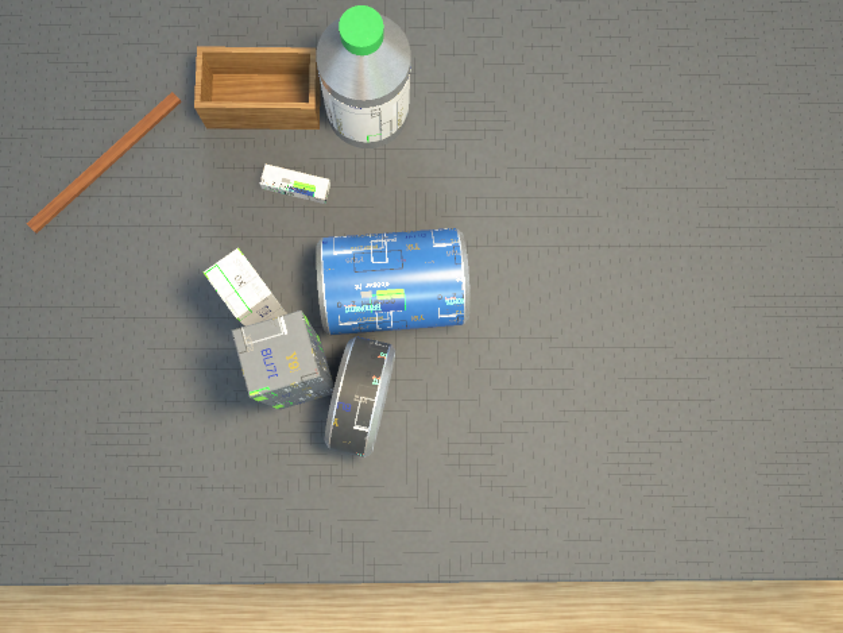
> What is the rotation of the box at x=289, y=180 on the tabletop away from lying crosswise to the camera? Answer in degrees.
around 14 degrees
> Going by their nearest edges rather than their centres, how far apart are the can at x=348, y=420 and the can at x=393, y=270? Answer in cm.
around 0.4 centimeters
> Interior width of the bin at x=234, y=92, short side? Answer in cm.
around 4.1 centimeters
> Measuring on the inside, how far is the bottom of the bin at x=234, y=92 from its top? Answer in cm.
around 4.0 centimeters
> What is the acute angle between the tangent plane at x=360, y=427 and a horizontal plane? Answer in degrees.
around 33 degrees
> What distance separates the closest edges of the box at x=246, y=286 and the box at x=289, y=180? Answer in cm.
around 7.5 centimeters
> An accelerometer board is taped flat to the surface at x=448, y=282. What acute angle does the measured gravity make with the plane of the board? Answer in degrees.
around 73 degrees
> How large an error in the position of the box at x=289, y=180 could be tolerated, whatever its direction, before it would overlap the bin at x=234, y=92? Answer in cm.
around 3.5 centimeters
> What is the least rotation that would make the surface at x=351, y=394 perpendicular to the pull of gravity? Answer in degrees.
around 4 degrees
